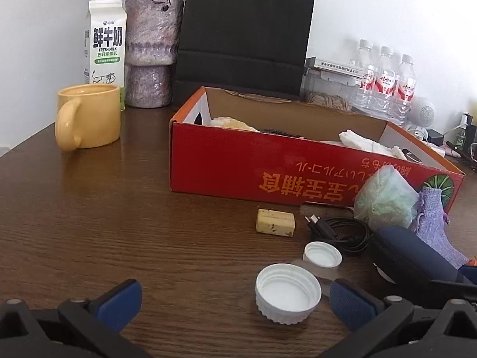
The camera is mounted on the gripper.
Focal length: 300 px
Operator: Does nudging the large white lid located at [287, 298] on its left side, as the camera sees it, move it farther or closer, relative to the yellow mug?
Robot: farther
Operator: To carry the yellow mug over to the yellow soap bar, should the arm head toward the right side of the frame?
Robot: yes
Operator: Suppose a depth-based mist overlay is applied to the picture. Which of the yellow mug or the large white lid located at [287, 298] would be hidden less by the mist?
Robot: the large white lid
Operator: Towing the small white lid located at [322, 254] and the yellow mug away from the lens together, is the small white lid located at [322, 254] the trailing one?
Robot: yes
